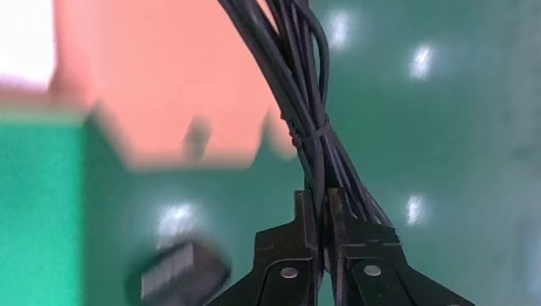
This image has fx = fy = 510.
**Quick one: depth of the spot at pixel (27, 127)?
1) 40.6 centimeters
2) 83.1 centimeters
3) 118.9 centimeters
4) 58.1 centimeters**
1) 40.6 centimeters

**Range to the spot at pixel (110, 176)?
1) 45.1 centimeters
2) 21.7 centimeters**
1) 45.1 centimeters

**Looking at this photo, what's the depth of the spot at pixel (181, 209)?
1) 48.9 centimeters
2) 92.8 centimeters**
1) 48.9 centimeters

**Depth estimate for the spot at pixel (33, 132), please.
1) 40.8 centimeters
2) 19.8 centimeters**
1) 40.8 centimeters

